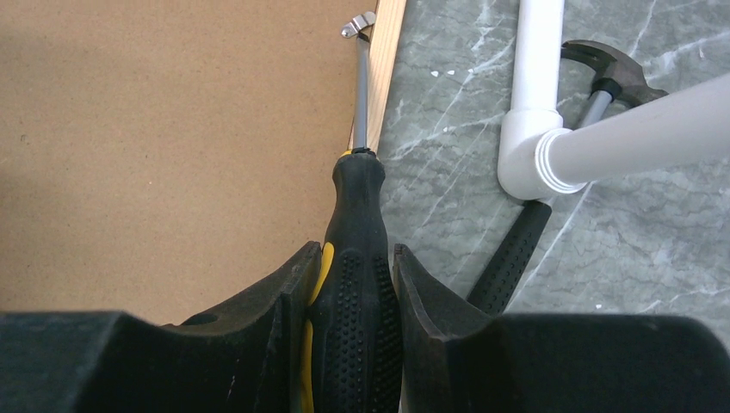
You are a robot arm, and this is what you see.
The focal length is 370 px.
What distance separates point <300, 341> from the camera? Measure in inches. I'd estimate 4.2in.
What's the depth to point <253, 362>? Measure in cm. 6.7cm, roughly.
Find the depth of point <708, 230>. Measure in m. Around 0.257m.
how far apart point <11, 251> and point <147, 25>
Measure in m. Straight line: 0.127m.
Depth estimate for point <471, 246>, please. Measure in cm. 22.4cm from the camera.
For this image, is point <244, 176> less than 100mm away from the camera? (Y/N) N.
